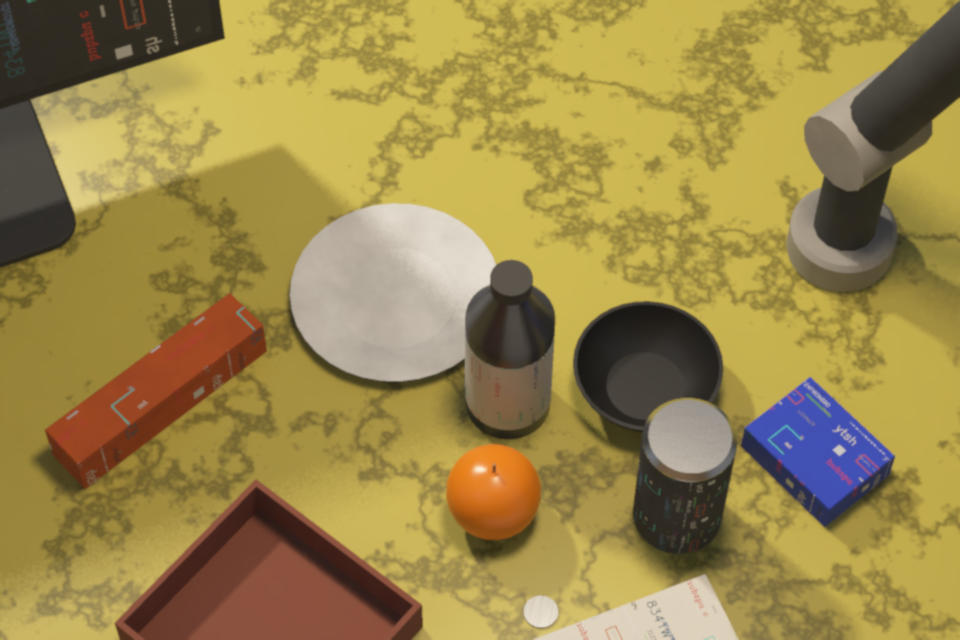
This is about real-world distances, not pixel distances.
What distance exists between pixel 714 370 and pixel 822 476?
0.386ft

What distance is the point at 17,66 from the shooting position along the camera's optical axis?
1.755 meters

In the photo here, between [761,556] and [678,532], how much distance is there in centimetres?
7.5

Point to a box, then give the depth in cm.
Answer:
(156,390), 171.3 cm

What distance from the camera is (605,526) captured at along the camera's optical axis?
1700mm

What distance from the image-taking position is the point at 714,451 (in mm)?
1594

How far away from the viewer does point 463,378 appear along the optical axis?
1.766 m

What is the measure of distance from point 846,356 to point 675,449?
24.2 cm

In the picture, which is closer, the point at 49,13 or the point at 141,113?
the point at 49,13

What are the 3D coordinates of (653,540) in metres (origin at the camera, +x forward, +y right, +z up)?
(1.678, 0.126, -0.160)

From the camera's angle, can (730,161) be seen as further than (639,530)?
Yes

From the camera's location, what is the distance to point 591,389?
1743mm

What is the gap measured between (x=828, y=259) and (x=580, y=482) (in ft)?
0.868

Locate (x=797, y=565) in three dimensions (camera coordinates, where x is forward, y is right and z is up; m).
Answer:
(1.684, 0.232, -0.179)

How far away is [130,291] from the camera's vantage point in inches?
71.13

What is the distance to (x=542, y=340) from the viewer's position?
1.638 metres

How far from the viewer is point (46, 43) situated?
174.7 cm
